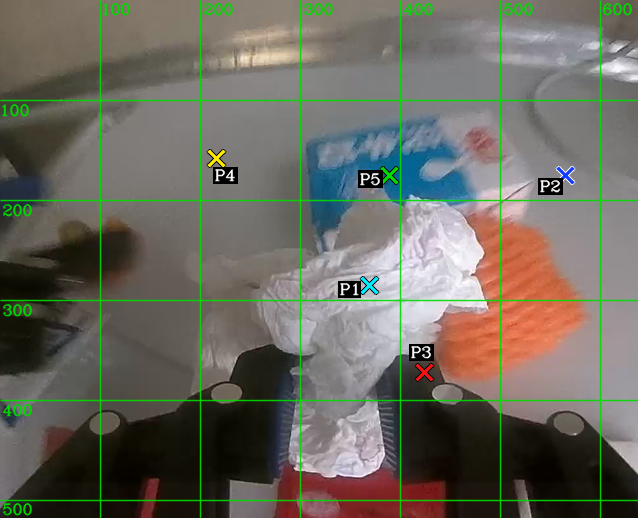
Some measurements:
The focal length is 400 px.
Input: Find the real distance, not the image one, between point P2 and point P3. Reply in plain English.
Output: The actual distance between point P2 and point P3 is close to 19.8 cm.
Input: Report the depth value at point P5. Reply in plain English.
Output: By my estimate, point P5 is 18.6 cm from the camera.
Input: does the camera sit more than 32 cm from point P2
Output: No
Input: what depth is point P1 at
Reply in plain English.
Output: The camera sees point P1 at a depth of 10.5 cm.
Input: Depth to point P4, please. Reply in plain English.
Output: From the lens, point P4 is about 29.8 cm away.
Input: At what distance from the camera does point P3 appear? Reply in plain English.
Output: Point P3 lies at roughly 9.0 cm from the camera.
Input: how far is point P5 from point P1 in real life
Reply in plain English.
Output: Going straight from point P1 to point P5 covers 9.6 cm.
